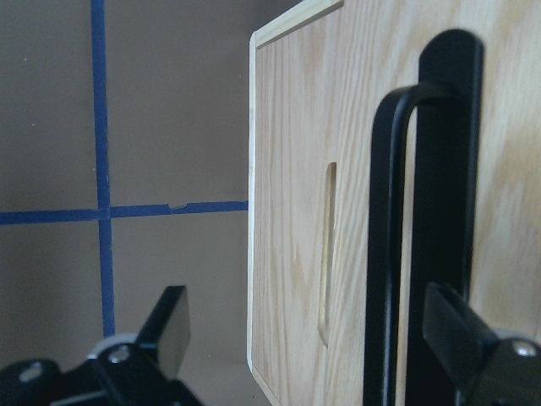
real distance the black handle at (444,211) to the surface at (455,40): 7.1 centimetres
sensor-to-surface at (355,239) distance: 22.8 centimetres
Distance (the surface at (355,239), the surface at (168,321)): 13.5 centimetres
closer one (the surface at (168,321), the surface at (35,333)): the surface at (168,321)
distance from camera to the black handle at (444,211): 16.6 centimetres
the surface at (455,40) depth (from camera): 16.4 centimetres
